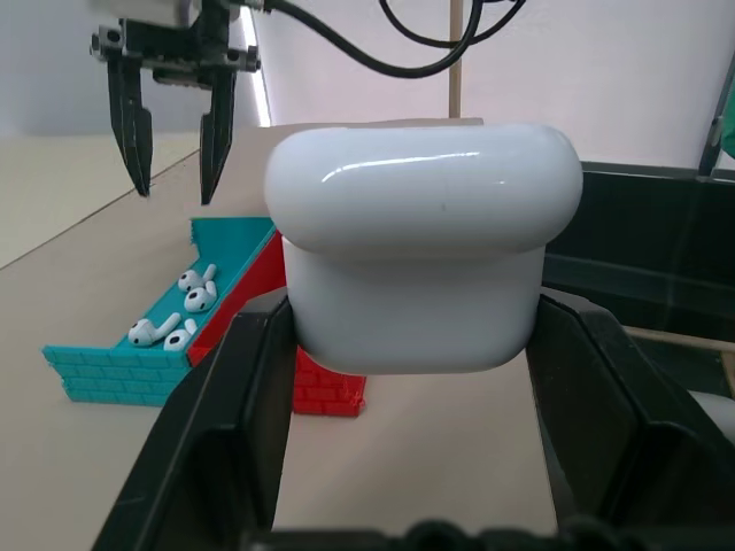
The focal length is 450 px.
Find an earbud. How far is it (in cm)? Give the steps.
Pixel: (190, 280)
Edge pixels: (178, 284), (216, 270)
Size in pixels = √((216 − 178)² + (284 − 270)²) = 40 px
Physical size ≈ 2.7 cm
Depth = focal length × physical size / size in pixels = 450 × 2.7 / 40 = 30.4 cm
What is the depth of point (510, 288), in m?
0.08
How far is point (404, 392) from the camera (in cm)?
20.6
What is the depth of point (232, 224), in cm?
31.8
